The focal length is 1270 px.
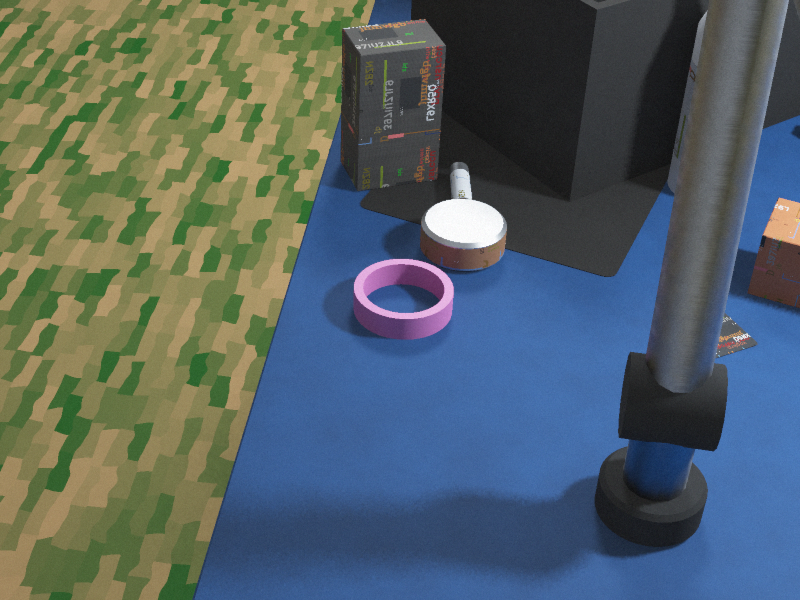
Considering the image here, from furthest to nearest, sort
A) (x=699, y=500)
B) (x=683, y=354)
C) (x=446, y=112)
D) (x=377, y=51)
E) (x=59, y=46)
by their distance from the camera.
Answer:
(x=59, y=46) → (x=446, y=112) → (x=377, y=51) → (x=699, y=500) → (x=683, y=354)

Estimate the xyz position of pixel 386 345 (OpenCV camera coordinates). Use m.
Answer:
(-0.012, 0.041, 1.154)

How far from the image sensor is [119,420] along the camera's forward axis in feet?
6.527

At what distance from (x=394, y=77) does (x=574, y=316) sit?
30.6 cm

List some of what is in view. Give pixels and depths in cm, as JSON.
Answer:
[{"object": "can", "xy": [463, 235], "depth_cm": 123.5}, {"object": "box", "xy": [391, 103], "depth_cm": 130.1}]

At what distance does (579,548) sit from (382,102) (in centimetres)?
53.3

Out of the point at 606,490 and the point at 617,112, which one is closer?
the point at 606,490

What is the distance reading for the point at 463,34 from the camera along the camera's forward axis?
1415 millimetres

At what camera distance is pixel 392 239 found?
128.8 centimetres

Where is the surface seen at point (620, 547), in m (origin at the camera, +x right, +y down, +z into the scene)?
(0.169, 0.189, 0.973)

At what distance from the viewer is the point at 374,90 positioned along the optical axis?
4.218 ft

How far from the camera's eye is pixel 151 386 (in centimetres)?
205.5

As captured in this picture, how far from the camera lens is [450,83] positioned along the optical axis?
1467 mm

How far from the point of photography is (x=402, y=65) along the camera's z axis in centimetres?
127.9

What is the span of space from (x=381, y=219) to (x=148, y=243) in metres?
1.147

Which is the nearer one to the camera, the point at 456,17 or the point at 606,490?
the point at 606,490

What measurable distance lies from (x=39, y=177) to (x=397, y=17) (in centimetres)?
110.8

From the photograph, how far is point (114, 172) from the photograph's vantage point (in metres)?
2.561
